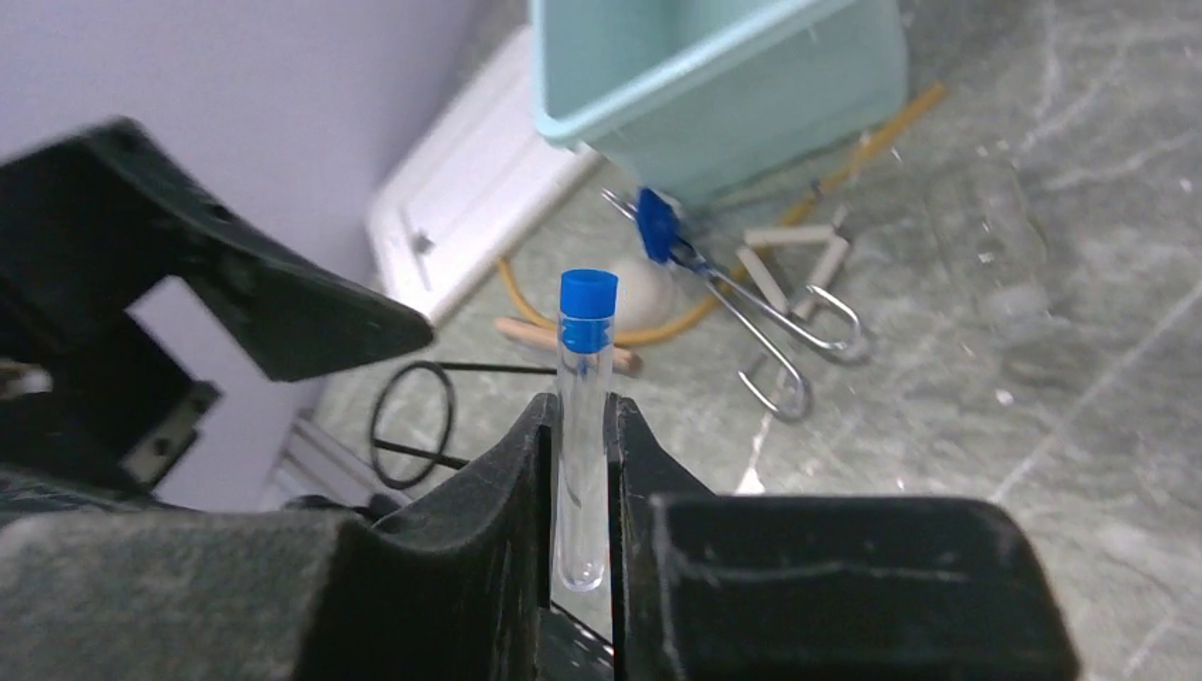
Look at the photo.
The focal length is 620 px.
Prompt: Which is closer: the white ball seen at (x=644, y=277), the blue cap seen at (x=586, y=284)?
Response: The blue cap.

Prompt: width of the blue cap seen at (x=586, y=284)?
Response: 0.012 m.

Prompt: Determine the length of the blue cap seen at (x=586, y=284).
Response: 0.018 m.

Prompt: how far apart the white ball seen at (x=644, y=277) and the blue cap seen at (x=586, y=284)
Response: 0.339 m.

